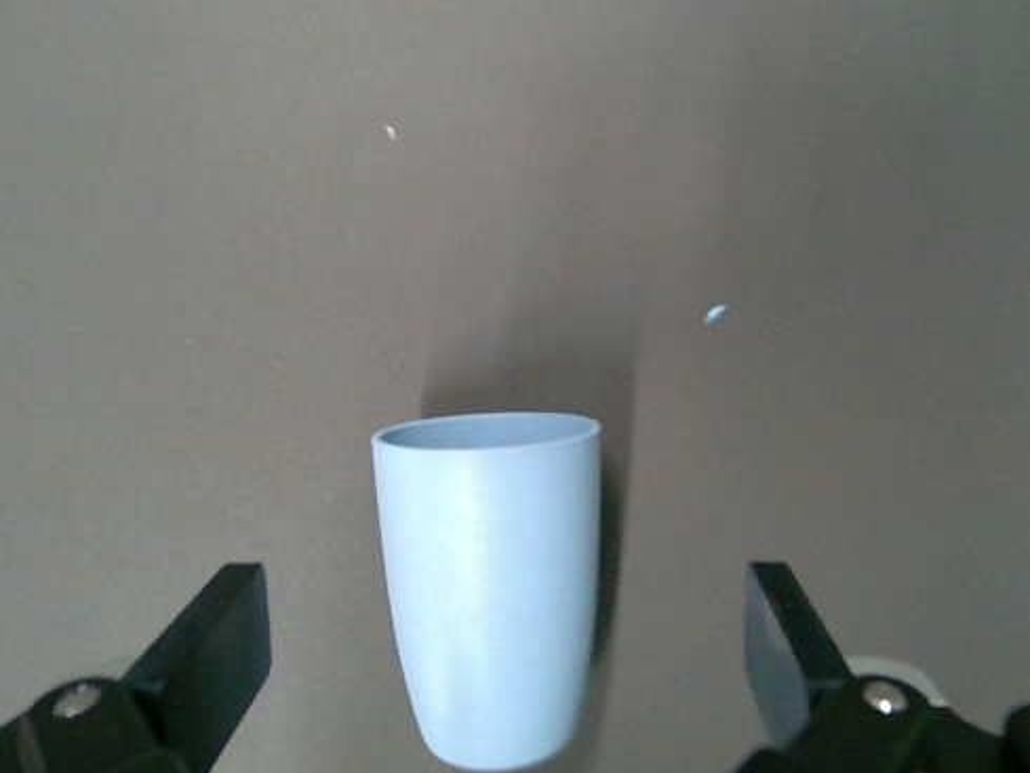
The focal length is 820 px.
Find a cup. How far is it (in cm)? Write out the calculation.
Position in the image: (485, 496)
Opposite edges: (388, 591), (595, 591)
Size in the image = 595 − 388 = 207 px
Real size ≈ 6.9 cm
Distance = focal length × real size / size in the image = 820 × 6.9 / 207 = 27.3 cm
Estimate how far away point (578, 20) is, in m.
0.34
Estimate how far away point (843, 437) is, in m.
0.33
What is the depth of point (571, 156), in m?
0.33
